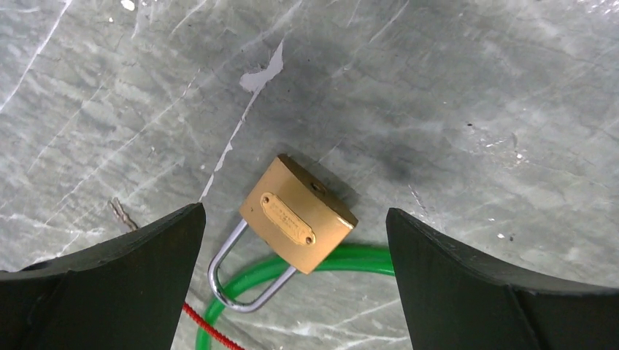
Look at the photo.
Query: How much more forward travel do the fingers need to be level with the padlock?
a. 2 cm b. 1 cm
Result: b. 1 cm
